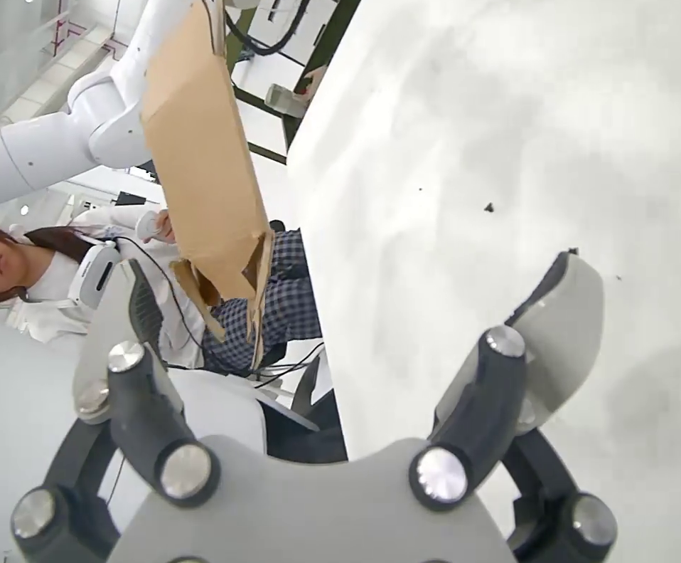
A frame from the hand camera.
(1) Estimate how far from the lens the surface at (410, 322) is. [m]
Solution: around 0.320 m
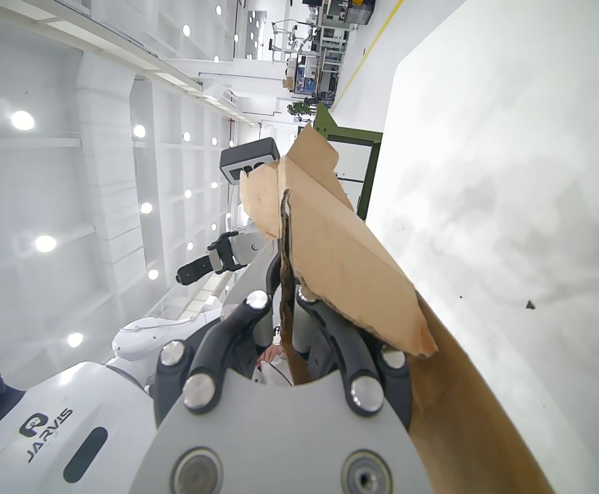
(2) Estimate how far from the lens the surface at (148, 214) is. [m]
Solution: around 4.737 m
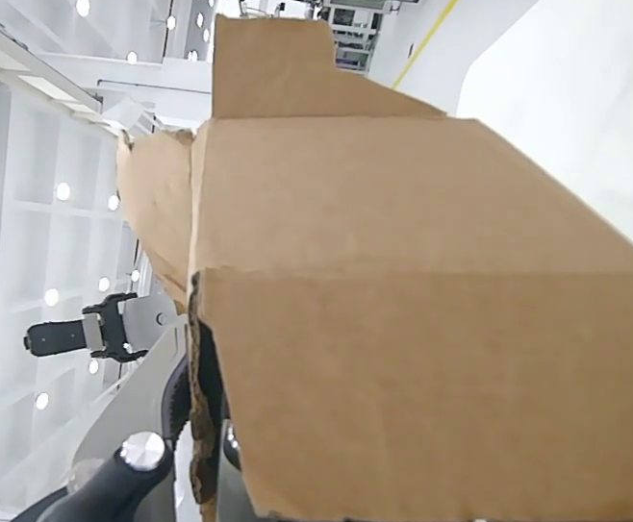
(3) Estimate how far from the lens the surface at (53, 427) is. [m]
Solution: around 5.445 m
